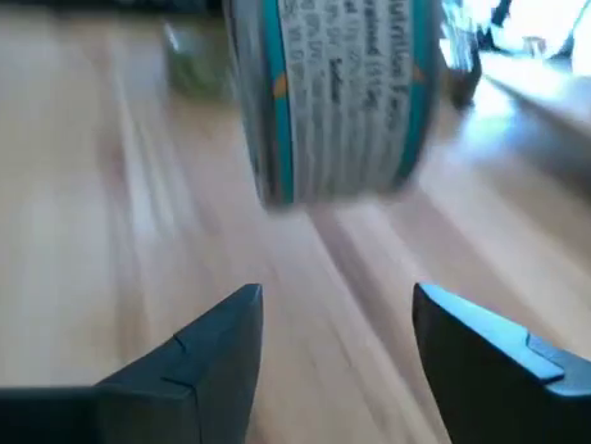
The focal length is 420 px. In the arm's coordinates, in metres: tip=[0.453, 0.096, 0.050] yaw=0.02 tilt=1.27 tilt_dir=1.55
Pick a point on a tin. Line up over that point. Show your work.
Tin: at (335, 100)
Where the gripper would land: (309, 411)
Offset right in the image ≈ -0.012 m (as if seen from straight overhead; perspective puts the point's pixel right of the landing spot)
Offset up in the image ≈ 0.006 m
Image right, in the arm's axes = (cos(yaw), sin(yaw)) = (cos(0.02), sin(0.02)) = (1.000, 0.020)
Image up, in the arm's axes = (-sin(yaw), cos(yaw)) = (-0.020, 1.000)
Move = offset right * image right + offset up * image up = -0.012 * (1.000, 0.020) + 0.006 * (-0.020, 1.000) = (-0.012, 0.006) m
Goal = tip + move = (0.453, 0.096) + (-0.012, 0.006) = (0.441, 0.102) m
Length of the move = sqrt((-0.012)^2 + 0.006^2) = 0.013 m
Lined up before moving (within 0.02 m)? 0.013 < 0.02, so yes
